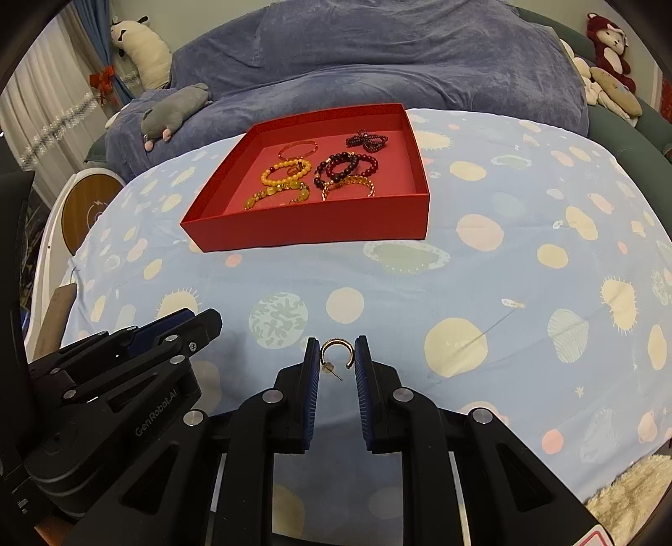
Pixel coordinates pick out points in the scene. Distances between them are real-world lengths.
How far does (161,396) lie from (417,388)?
0.144 m

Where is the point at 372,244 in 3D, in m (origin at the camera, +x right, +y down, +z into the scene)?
(0.031, -0.034, 0.229)

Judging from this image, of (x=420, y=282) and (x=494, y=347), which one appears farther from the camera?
(x=420, y=282)

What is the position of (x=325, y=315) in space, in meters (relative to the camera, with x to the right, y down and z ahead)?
(-0.009, 0.025, 0.199)

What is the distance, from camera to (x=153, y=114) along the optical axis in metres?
0.788

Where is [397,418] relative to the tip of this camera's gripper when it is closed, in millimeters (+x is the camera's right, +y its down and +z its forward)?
(17, 5, -60)

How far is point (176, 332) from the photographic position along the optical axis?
11.6 centimetres

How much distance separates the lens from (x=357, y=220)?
8.30 inches

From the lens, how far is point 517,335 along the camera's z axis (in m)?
0.155

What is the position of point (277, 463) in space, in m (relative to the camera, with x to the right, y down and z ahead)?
(-0.040, 0.120, 0.139)

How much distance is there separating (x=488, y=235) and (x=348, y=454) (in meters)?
0.214

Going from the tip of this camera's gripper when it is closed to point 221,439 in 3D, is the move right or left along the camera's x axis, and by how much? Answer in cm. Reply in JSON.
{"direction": "left", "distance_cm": 3.4}

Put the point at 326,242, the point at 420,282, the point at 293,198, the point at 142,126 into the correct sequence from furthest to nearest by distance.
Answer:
the point at 142,126 → the point at 293,198 → the point at 326,242 → the point at 420,282

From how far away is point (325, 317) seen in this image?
0.651 feet

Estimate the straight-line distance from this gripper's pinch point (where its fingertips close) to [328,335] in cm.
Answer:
6.1

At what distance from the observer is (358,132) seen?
334 mm

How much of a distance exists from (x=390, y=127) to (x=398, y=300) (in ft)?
0.973

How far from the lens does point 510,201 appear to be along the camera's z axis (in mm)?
230

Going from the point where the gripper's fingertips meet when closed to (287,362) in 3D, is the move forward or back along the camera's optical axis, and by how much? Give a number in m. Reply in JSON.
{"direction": "forward", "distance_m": 0.054}

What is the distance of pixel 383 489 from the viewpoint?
0.391 ft

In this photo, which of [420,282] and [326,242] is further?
[326,242]

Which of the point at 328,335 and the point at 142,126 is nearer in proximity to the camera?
the point at 328,335

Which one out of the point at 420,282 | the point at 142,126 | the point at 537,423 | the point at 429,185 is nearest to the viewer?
the point at 537,423

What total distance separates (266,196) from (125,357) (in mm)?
249

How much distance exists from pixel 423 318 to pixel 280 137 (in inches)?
14.42

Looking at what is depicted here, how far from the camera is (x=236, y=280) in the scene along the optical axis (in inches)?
9.30
